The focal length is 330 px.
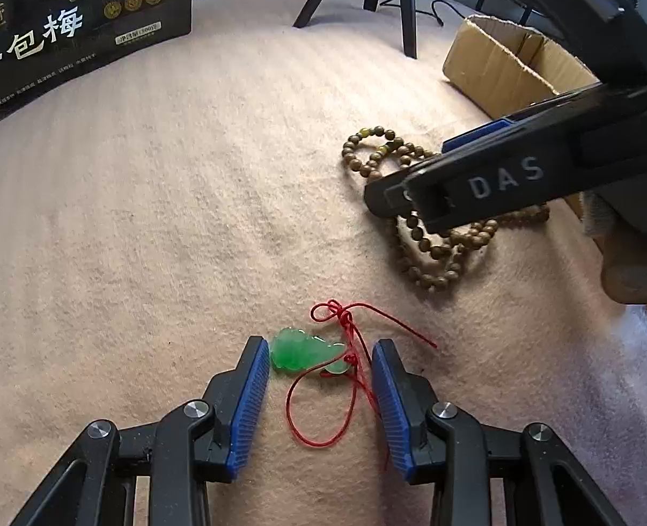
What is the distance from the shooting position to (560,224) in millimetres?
184

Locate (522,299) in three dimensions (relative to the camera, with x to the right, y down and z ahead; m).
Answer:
(0.105, 0.019, 0.151)

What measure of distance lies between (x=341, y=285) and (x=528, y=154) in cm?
9.3

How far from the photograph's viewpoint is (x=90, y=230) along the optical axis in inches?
5.45

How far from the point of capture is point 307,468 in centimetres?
10.5

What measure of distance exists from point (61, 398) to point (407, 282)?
6.52 inches

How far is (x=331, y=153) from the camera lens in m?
0.180

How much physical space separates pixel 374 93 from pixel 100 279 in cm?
21.4

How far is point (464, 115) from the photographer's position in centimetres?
22.4

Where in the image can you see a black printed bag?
(69,26)

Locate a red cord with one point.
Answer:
(348, 385)

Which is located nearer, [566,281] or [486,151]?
[486,151]

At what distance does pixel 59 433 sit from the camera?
0.092 m

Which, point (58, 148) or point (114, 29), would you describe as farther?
point (114, 29)

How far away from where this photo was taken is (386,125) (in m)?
0.201

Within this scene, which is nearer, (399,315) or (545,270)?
(399,315)

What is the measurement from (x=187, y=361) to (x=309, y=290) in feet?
0.194

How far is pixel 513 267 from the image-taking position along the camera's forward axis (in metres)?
0.160

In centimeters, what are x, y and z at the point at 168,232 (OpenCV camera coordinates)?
(-7.3, -1.5, 14.4)

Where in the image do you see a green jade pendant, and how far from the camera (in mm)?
(303,356), 124 mm
